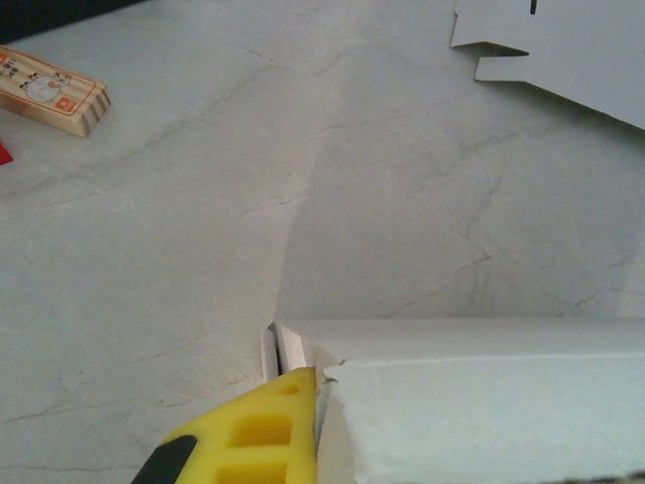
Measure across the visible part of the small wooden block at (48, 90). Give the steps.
Physical size ≈ 3.0 cm
Edge pixels: (38, 120), (57, 68)
Size in the image = sqrt((57 - 38)^2 + (120 - 68)^2) = 55 px
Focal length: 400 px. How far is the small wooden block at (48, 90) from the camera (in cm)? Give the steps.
Depth = focal length * physical size / size in the image = 400 * 3.0 / 55 = 21.8 cm
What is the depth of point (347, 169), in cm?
24.3
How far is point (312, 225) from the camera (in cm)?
22.3
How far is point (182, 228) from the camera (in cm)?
20.5
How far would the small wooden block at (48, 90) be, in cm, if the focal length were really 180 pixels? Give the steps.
Depth = focal length * physical size / size in the image = 180 * 3.0 / 55 = 9.8 cm
